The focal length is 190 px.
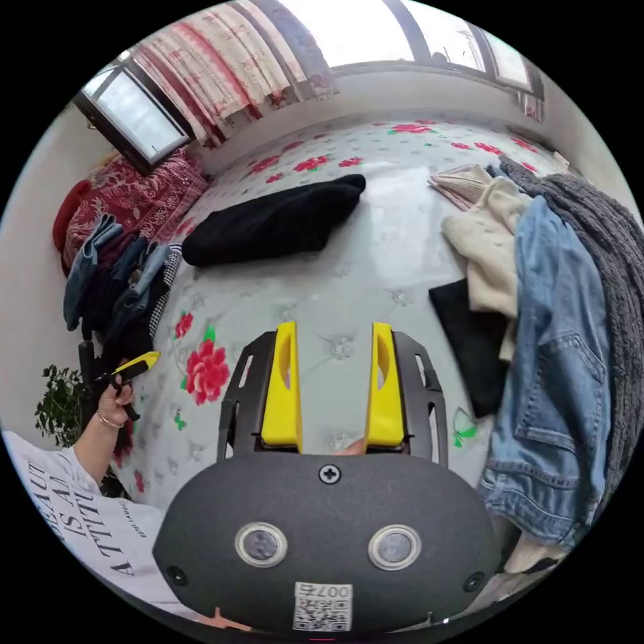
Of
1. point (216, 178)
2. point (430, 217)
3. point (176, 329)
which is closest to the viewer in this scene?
point (430, 217)

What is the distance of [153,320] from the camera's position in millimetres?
453

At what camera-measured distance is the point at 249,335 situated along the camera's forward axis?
33.1 cm

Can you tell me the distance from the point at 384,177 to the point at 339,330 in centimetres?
44.5

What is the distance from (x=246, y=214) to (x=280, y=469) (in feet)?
1.694

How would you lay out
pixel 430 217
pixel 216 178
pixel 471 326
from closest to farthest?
pixel 471 326 → pixel 430 217 → pixel 216 178

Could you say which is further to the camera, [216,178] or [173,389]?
[216,178]

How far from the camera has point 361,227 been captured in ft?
1.133

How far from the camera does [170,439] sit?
11.95 inches

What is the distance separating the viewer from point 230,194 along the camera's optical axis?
68.8 cm

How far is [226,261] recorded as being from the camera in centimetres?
42.2

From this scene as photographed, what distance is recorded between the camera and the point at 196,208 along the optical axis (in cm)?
81.5

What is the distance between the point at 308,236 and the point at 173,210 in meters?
1.111

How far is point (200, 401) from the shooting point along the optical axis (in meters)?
0.314

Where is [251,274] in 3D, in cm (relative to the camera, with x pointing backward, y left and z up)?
(-39.5, 16.1, 12.2)

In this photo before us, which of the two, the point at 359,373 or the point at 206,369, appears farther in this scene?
the point at 206,369

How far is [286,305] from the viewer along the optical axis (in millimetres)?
328

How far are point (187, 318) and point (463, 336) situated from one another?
1.929 ft

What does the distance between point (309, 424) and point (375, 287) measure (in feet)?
0.741

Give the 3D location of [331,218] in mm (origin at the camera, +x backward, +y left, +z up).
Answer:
(-321, -14, 208)

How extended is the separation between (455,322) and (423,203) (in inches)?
11.15

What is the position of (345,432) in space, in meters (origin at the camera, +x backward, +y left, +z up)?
(-0.223, -0.029, -0.134)

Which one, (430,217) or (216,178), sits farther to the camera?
(216,178)
